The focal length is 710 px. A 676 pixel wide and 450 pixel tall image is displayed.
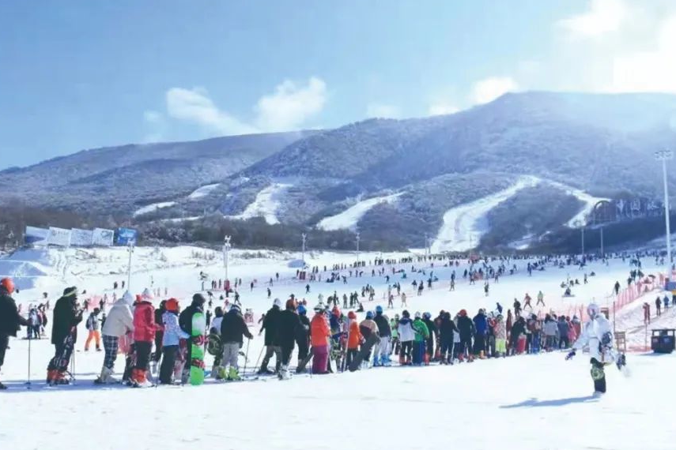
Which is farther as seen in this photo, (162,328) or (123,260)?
(123,260)

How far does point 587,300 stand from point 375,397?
31.0 meters

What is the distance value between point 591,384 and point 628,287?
3154 centimetres

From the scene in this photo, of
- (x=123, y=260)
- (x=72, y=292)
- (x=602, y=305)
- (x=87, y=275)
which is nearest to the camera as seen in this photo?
(x=72, y=292)

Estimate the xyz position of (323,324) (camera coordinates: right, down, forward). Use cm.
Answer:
(-24, 167, 1177)

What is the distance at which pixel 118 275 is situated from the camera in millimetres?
60420

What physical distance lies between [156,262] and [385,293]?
38228mm

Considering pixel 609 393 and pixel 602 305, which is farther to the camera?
pixel 602 305

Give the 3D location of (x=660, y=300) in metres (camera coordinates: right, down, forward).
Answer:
(13.02, 3.06, 29.03)

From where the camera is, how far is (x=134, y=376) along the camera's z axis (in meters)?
9.32

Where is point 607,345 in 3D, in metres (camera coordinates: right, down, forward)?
(3.52, 1.58, 9.36)

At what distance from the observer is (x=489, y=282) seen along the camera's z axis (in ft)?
160

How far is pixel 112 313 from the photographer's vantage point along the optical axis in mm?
9405

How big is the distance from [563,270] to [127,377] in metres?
49.5

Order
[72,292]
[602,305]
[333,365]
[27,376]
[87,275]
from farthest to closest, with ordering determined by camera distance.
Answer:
[87,275]
[602,305]
[333,365]
[27,376]
[72,292]

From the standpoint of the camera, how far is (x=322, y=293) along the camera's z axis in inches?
1790

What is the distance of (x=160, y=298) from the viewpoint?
146 ft

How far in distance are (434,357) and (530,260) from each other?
55.0 metres

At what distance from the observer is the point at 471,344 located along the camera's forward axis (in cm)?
1607

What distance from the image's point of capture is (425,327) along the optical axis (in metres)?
14.9

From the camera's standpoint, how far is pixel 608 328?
30.7 feet

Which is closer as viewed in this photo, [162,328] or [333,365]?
[162,328]

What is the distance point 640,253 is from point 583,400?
249 ft
